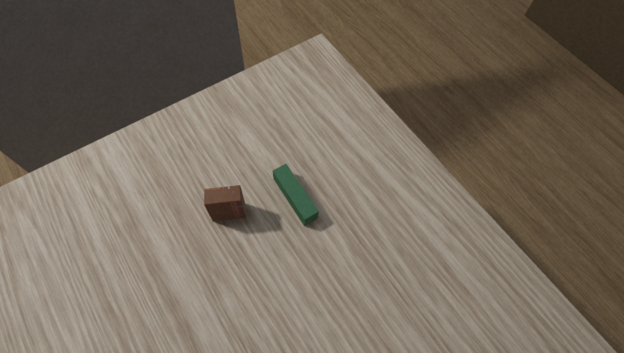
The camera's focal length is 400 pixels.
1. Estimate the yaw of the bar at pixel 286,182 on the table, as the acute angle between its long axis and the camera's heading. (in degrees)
37
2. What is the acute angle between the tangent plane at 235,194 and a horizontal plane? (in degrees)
0
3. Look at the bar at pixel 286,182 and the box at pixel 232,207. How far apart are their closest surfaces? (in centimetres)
4.5
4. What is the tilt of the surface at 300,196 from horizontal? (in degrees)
0
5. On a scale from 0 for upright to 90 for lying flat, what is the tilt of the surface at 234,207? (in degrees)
0
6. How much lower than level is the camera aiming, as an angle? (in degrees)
63
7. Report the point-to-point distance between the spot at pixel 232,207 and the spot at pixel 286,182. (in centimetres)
7.0
